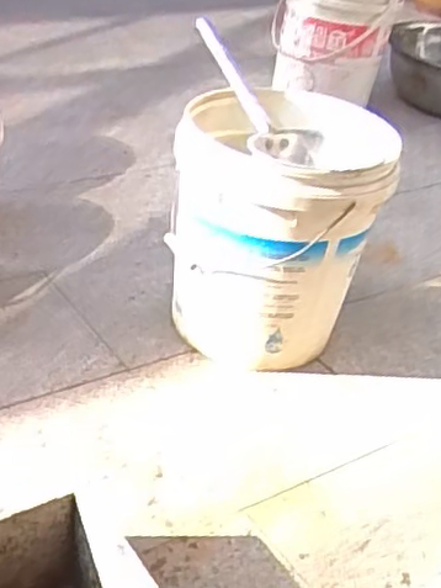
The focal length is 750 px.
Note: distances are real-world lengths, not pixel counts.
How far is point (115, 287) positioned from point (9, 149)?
611 millimetres

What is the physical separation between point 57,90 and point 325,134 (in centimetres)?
117.9

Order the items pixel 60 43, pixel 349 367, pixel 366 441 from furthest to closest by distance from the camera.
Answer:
pixel 60 43 → pixel 349 367 → pixel 366 441

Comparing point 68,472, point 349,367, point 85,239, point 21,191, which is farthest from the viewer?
point 21,191

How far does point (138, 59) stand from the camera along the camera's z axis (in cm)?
260.3

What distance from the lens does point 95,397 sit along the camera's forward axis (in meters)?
1.08

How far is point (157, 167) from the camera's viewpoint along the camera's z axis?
1.81 meters

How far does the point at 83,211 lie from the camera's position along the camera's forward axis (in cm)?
156.8

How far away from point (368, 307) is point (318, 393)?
309 millimetres

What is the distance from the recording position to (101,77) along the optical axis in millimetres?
2228

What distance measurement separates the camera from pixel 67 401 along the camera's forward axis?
1066 mm

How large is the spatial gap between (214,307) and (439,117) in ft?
5.22

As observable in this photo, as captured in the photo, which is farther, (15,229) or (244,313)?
(15,229)

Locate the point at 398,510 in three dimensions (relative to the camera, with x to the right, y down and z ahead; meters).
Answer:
(0.237, 0.289, 0.991)

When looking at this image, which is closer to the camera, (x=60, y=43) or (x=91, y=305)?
(x=91, y=305)

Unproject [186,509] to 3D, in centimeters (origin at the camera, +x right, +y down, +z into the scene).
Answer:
(-4.2, 27.2, 92.3)

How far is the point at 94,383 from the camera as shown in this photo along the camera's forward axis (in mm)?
1108

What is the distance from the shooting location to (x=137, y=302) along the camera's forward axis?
51.51 inches

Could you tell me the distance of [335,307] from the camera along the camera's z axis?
1.19 meters

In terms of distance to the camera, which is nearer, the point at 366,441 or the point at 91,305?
the point at 366,441

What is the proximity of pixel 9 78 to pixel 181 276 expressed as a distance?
1.23 m

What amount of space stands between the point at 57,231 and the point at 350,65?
3.723 ft

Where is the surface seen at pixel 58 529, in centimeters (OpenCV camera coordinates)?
(-18.0, 26.1, 79.9)
